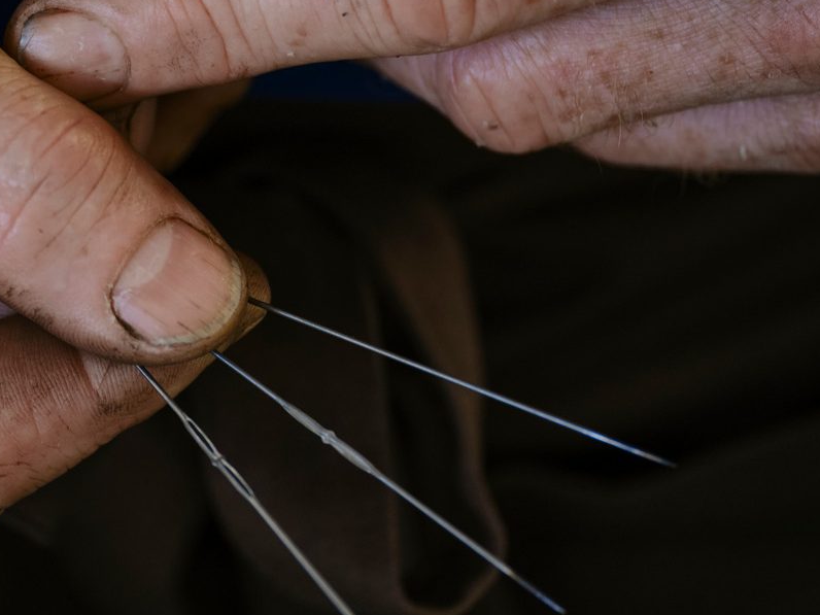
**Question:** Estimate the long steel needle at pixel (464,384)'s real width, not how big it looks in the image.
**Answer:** 0.1cm

